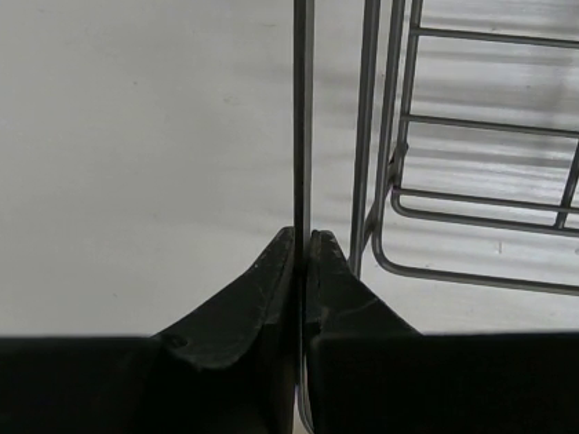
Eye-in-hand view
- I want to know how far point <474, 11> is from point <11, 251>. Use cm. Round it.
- approximately 26 centimetres
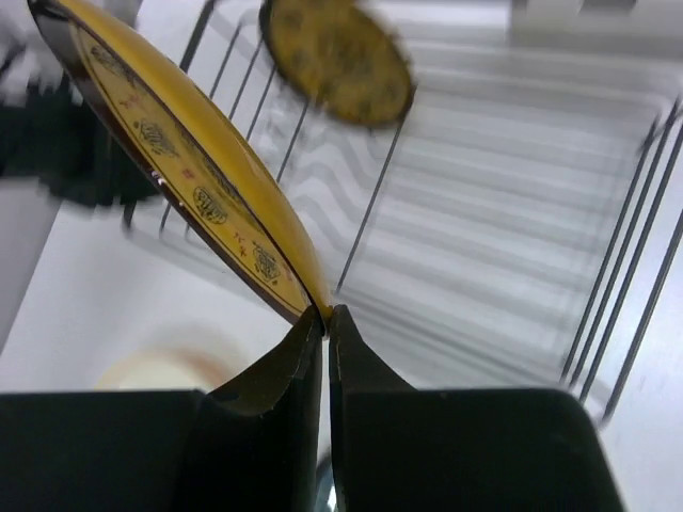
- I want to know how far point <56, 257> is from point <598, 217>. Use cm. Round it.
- approximately 67 centimetres
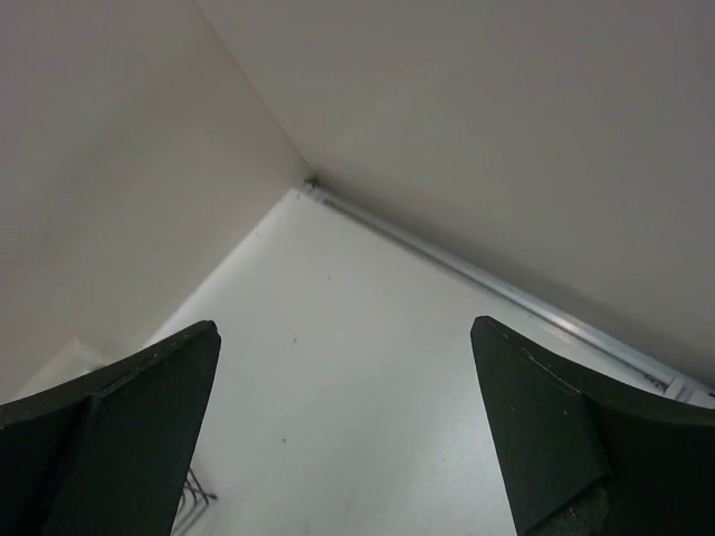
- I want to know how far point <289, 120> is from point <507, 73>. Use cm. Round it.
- approximately 43 centimetres
